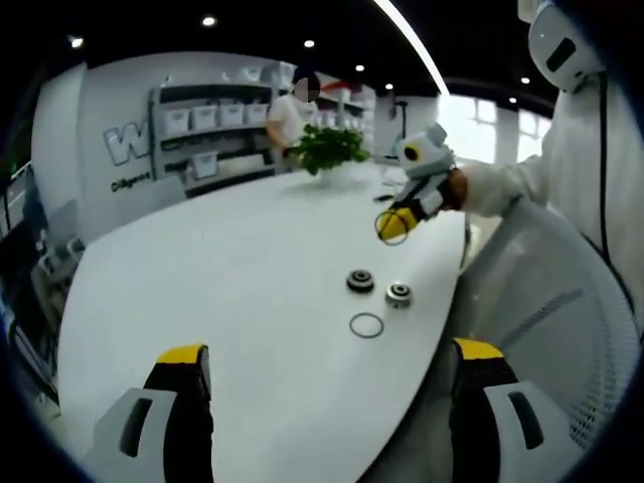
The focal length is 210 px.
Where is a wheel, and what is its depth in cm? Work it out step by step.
Position in the image: (361, 281)
Opposite edges: (346, 281), (373, 281)
Size in pixels = 373 - 346 = 27 px
Physical size ≈ 4.2 cm
Distance = focal length * physical size / size in pixels = 210 * 4.2 / 27 = 32.7 cm
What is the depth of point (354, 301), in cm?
30.6
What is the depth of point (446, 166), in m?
0.255
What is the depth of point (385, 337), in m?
0.245
